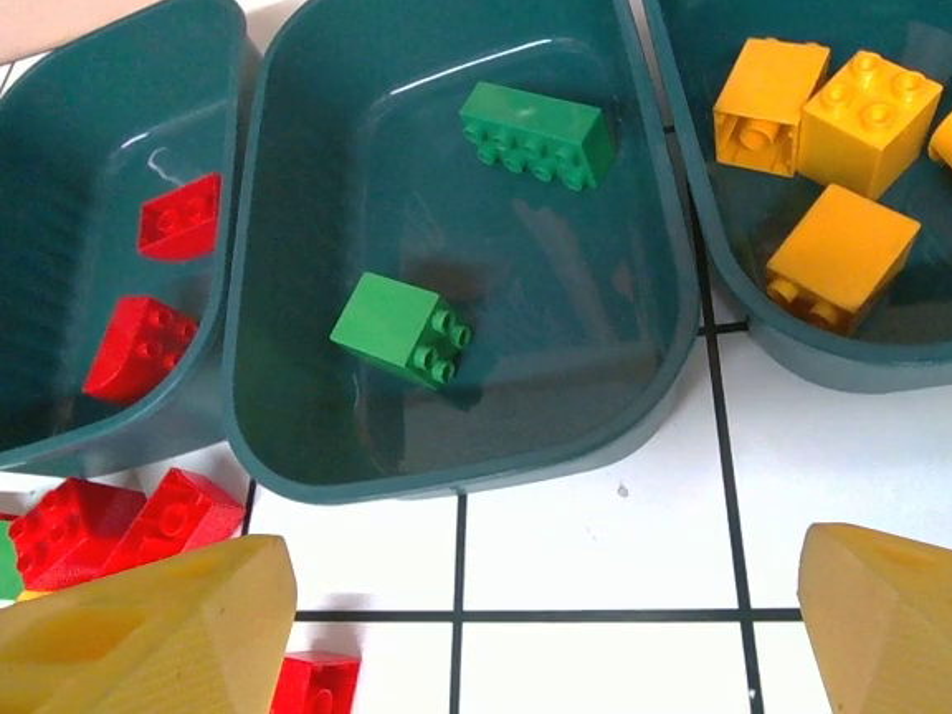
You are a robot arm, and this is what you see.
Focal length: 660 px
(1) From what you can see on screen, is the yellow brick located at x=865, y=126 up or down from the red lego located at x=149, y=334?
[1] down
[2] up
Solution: [2] up
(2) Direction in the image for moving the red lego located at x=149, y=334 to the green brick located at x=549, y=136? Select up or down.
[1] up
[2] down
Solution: [1] up
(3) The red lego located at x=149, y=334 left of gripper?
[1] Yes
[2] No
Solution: [1] Yes
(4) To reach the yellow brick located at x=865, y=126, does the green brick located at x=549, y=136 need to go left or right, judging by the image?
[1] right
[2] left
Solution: [1] right
